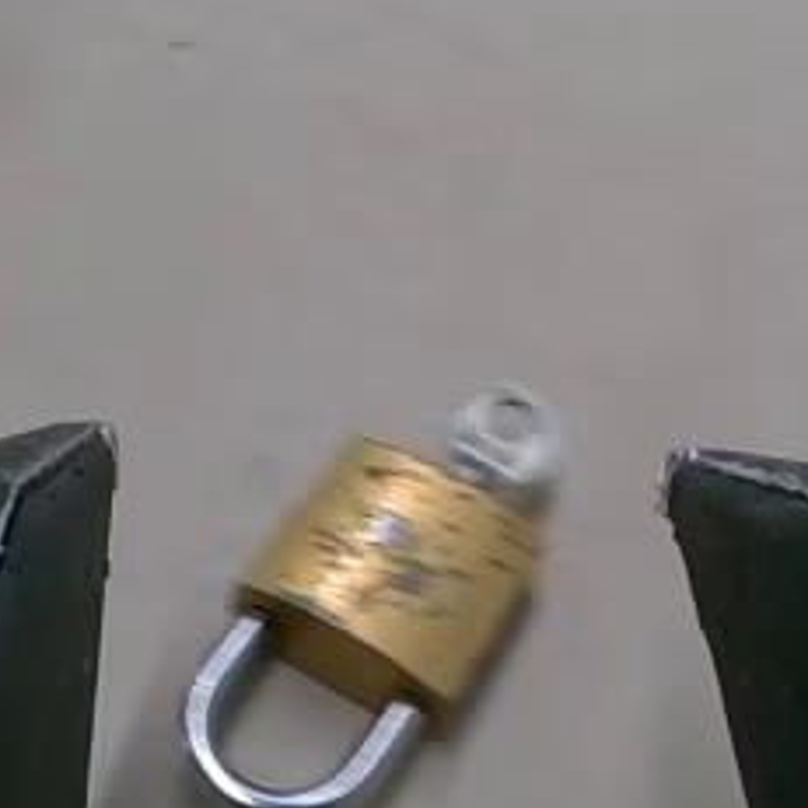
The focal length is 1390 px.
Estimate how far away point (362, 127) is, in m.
0.20
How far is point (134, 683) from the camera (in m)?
0.14
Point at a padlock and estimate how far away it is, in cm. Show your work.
Pixel: (390, 589)
Edge pixels: (276, 536), (489, 664)
Apparent span = √((489 − 276)² + (664 − 536)²) = 249 px
True span ≈ 2.4 cm
Distance = focal length × true span ÷ apparent span = 1390 × 2.4 ÷ 249 = 13.4 cm
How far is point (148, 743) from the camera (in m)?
0.13
